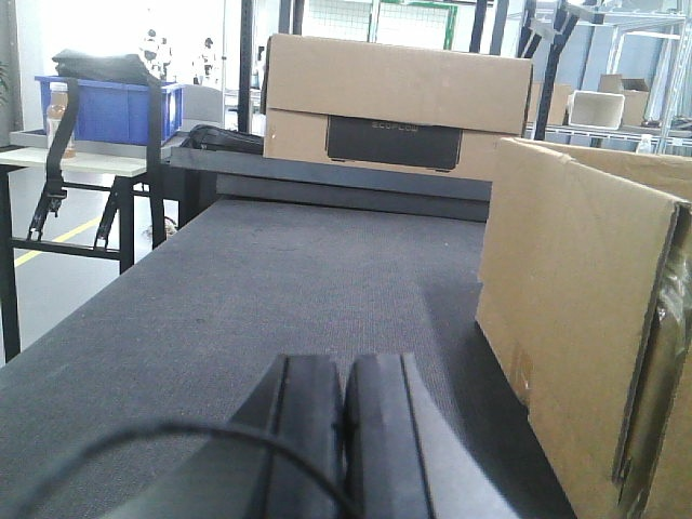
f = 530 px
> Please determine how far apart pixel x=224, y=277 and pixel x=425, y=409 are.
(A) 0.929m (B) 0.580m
B
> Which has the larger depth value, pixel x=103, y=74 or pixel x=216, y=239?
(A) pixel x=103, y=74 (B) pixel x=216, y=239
A
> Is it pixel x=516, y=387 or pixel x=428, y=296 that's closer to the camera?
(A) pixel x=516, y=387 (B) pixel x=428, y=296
A
